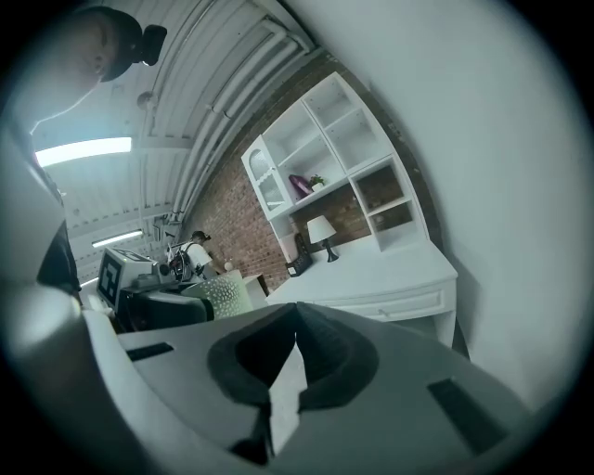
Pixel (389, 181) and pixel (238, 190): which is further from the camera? pixel (238, 190)
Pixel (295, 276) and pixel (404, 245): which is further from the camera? pixel (295, 276)
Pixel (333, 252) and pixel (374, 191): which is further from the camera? pixel (333, 252)
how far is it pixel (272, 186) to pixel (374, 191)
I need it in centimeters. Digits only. 77.7
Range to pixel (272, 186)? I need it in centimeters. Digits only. 104.3
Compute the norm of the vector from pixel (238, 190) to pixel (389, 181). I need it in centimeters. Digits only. 168.7
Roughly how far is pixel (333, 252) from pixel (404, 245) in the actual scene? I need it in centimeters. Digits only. 56.6
